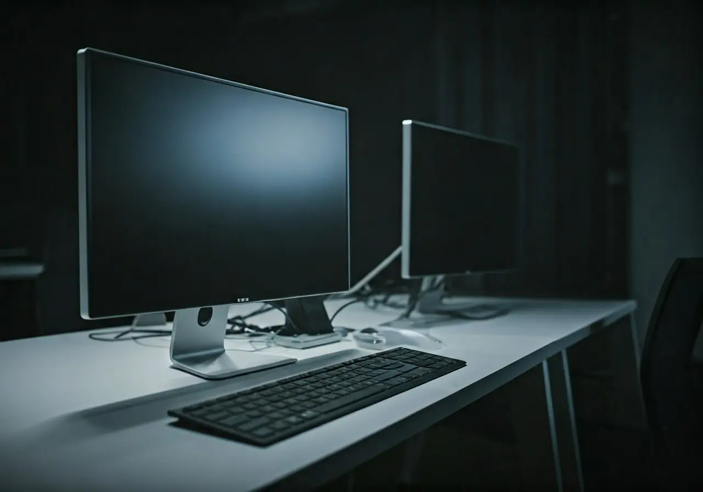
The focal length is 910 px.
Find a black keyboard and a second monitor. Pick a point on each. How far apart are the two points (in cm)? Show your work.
Black keyboard: pixel (314, 396), depth ≈ 122.8 cm
Second monitor: pixel (456, 207), depth ≈ 209.7 cm
Offset in the image plane ≈ 41.5 cm
Depth offset = 209.7 - 122.8 = 86.9 cm
Straight-line distance = √(offset in the image plane² + depth offset²) = √(41.5² + 86.9²) = 96.3 cm
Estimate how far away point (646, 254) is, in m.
2.845
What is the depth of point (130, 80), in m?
1.300
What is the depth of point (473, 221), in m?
2.174
